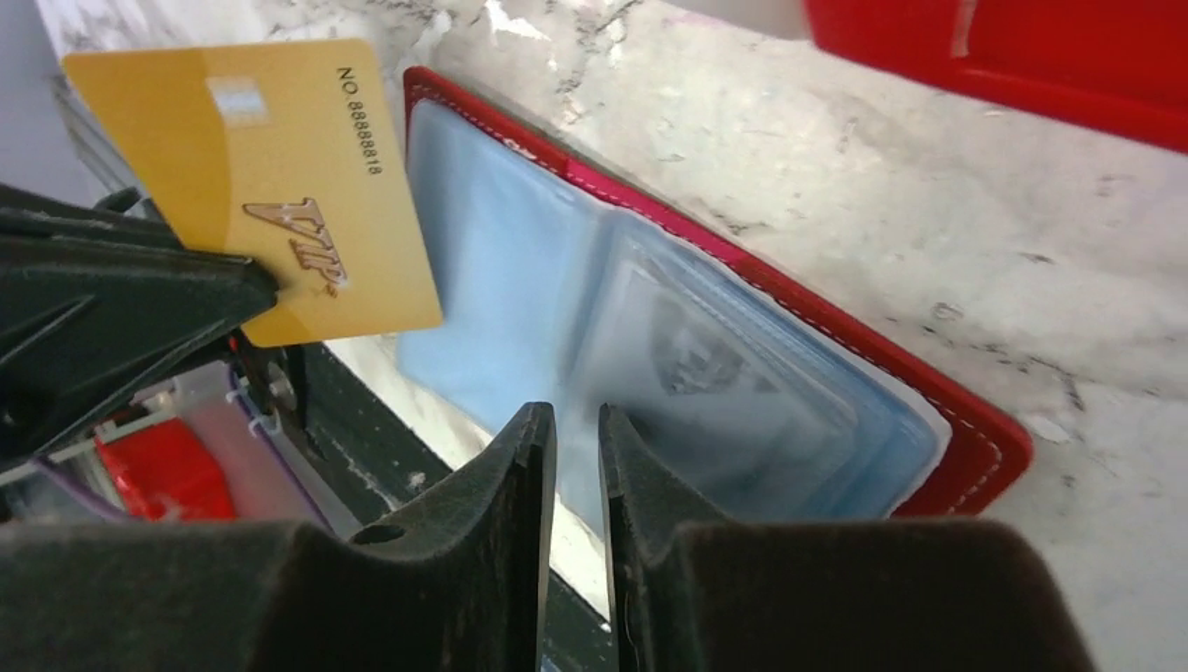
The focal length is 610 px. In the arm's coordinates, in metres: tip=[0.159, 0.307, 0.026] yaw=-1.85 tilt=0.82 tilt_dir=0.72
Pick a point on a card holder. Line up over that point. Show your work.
Card holder: pixel (456, 364)
Where the gripper would land: (594, 405)
Offset right in the image ≈ -0.056 m
Offset up in the image ≈ -0.008 m (as if seen from straight overhead; perspective puts the point's pixel above the landing spot)
Image right, in the arm's axes = (cos(yaw), sin(yaw)) = (cos(-1.85), sin(-1.85)) = (-0.276, -0.961)
Image up, in the arm's axes = (-sin(yaw), cos(yaw)) = (0.961, -0.276)
Move = offset right × image right + offset up × image up = -0.056 × (-0.276, -0.961) + (-0.008) × (0.961, -0.276) = (0.008, 0.056) m
Target = tip + move = (0.159, 0.307) + (0.008, 0.056) = (0.167, 0.363) m
Distance to move = √(0.008² + 0.056²) = 0.057 m
Lined up to begin with (within 0.02 m)? 0.057 ≥ 0.02, so no
